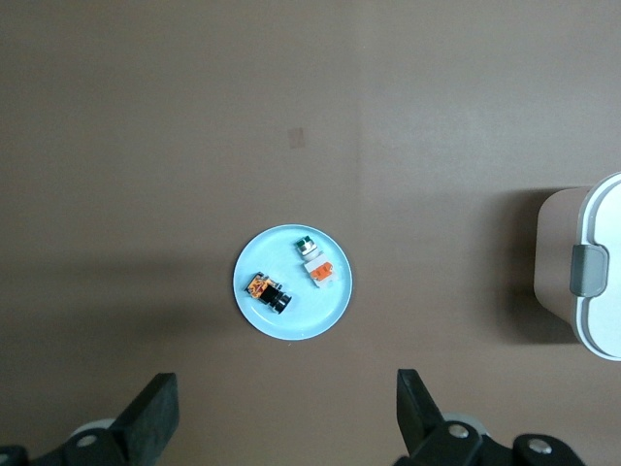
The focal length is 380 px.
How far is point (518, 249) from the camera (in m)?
0.601
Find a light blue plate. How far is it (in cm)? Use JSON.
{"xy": [304, 313], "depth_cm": 60.4}
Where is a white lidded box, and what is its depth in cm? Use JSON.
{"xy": [603, 243], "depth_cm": 44.2}
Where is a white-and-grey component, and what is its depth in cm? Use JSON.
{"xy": [314, 265], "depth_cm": 56.9}
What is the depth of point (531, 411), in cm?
63.5
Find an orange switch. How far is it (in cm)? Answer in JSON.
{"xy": [265, 290], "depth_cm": 57.6}
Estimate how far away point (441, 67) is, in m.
0.563
